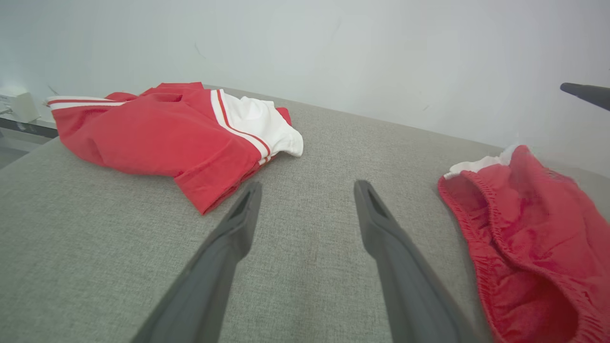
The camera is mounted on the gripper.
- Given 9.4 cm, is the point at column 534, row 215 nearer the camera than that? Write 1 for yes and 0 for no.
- 0
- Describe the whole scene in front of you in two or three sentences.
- Two crumpled red and white pieces of fabric lie on a grey surface, one on the left and one on the right. A pale wall runs behind the surface. Two dark gripper fingers reach in from the bottom, and the tip of another dark object pokes in from the right edge.
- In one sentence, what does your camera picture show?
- It shows an open gripper over a grey surface with two rumpled red and white cloth items on it, in front of a pale wall.
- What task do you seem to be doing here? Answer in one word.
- Folding
